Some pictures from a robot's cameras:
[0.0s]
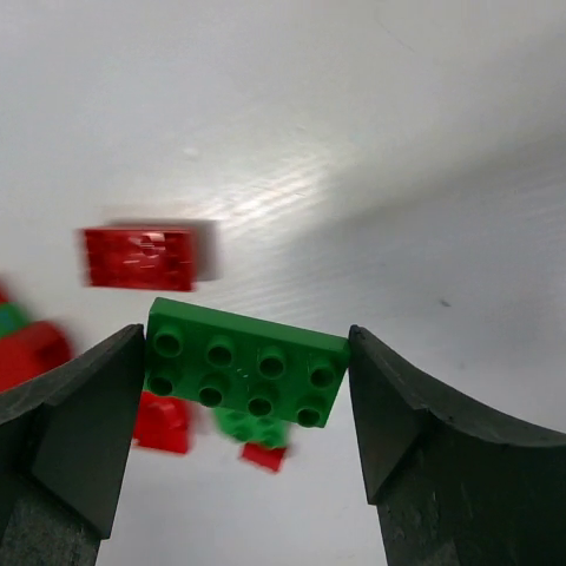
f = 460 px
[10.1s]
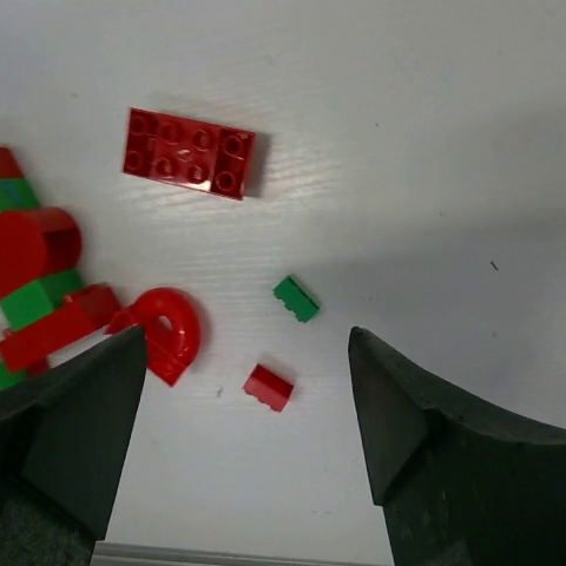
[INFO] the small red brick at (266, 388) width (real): 1.6 cm
